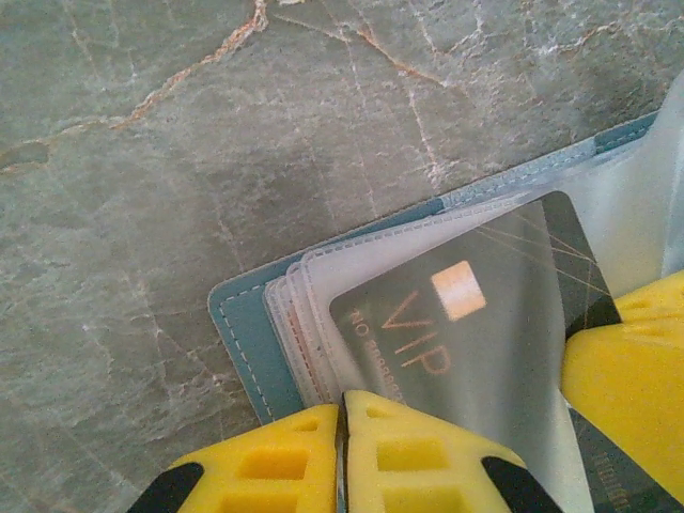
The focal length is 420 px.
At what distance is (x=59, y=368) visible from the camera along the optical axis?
9.1 centimetres

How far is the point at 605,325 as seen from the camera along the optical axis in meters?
0.09

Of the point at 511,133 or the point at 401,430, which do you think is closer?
the point at 401,430

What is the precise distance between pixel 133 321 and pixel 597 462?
4.47 inches

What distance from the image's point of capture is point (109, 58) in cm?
8.5

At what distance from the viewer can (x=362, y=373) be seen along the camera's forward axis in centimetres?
9.4

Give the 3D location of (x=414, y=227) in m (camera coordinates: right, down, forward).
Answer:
(0.018, -0.007, 0.096)

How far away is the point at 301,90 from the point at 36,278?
69mm

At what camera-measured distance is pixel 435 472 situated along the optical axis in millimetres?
60

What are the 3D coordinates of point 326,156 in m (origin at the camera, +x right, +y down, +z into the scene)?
(-0.002, -0.023, 0.095)

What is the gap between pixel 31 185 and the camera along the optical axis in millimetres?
86

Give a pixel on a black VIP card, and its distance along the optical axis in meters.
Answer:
[428,332], 0.093 meters

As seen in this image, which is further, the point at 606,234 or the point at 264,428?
the point at 606,234

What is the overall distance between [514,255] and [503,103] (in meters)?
0.04

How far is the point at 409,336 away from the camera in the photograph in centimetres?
9.3

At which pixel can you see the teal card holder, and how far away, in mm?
(241, 332), 96 mm

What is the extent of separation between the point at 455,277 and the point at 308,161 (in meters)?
0.04

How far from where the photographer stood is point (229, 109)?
0.295ft
